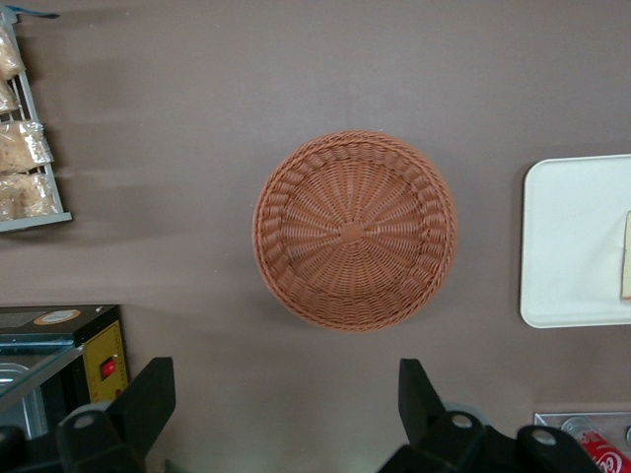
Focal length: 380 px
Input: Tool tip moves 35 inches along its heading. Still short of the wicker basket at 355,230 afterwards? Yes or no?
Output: No
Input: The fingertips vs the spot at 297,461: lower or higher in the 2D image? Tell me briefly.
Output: In the 2D image, the fingertips appear higher than the spot at 297,461.
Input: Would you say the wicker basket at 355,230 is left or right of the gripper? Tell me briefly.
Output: Relative to my fingers, the wicker basket at 355,230 is on my right.
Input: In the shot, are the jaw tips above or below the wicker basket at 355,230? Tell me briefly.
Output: In the shot, the jaw tips are below the wicker basket at 355,230.
